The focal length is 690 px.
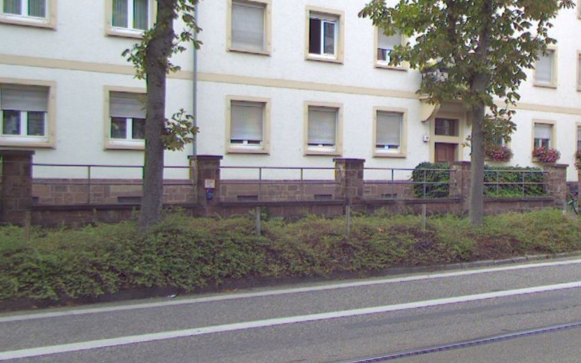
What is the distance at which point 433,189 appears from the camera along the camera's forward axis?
20.4 meters

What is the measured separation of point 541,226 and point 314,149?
10.6m

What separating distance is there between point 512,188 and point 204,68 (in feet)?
31.7

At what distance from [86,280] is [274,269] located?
8.27 ft

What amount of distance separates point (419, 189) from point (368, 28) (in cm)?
615

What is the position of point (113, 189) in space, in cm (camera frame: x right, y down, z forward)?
(-486, 20, 1954)

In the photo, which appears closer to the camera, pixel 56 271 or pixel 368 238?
pixel 56 271

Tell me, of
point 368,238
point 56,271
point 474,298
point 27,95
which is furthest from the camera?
point 27,95

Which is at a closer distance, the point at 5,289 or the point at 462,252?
the point at 5,289

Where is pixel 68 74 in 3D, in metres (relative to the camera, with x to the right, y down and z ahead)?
(-5.89, -2.76, 18.91)

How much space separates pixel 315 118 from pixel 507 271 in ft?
44.1

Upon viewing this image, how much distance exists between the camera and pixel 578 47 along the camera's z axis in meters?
28.9

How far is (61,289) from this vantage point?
8.24 metres

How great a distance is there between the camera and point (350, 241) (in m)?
10.6

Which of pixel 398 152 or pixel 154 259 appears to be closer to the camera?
pixel 154 259

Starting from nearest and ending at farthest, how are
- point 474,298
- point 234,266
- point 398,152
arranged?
point 474,298
point 234,266
point 398,152

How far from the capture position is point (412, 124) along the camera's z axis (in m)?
24.7

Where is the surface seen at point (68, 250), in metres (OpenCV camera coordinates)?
(-2.73, 0.82, 8.76)

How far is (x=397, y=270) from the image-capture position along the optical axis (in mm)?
10522

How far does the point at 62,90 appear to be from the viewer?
61.8ft

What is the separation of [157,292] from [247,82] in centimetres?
1340

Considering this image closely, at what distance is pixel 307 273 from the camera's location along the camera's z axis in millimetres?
9896

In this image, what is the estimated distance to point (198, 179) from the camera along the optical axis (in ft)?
47.0
